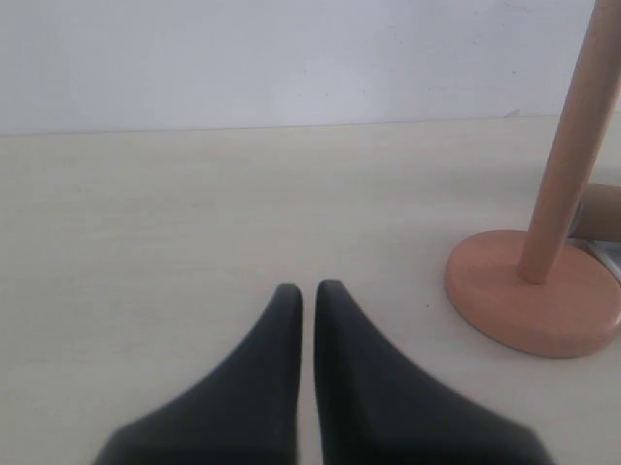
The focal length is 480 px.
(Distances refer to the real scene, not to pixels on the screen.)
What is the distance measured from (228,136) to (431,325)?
15.53 inches

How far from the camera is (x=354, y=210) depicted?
0.48 m

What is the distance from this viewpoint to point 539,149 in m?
0.60

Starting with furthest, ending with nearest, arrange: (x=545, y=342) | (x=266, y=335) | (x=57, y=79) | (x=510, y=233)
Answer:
(x=57, y=79)
(x=510, y=233)
(x=545, y=342)
(x=266, y=335)

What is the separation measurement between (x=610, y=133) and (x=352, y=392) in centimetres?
70.9

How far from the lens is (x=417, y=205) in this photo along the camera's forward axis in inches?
19.20

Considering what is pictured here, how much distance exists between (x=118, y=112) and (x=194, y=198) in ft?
0.72

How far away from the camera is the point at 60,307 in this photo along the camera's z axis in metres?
0.36

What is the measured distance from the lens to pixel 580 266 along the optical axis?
0.38 metres

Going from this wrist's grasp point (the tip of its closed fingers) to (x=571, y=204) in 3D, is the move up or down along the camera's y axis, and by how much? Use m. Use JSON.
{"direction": "up", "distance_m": 0.036}

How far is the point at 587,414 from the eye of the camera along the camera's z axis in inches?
11.34

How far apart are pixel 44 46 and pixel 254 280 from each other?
1.365ft

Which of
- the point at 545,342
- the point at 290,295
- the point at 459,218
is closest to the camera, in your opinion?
the point at 290,295

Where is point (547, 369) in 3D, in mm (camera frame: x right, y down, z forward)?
(157, 104, 316)

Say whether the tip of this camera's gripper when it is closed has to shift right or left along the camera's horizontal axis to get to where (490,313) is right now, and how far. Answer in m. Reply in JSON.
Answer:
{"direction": "right", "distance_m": 0.126}

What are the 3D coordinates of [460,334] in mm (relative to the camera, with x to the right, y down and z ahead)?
(108, 88, 342)

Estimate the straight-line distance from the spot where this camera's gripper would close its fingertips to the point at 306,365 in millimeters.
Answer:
214

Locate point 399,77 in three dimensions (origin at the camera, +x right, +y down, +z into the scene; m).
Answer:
(0.122, -0.179, 0.644)

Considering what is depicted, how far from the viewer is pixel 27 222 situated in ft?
1.51

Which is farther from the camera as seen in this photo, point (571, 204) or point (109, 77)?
point (109, 77)

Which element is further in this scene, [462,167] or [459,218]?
[462,167]

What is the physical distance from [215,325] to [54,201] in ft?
0.85

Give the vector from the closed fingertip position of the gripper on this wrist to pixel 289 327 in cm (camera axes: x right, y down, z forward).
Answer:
(-0.5, -1.0, -2.9)

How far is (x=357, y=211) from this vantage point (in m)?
0.48

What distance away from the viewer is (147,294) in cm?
37.5

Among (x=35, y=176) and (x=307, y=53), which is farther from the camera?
(x=307, y=53)

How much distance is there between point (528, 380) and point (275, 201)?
0.28 meters
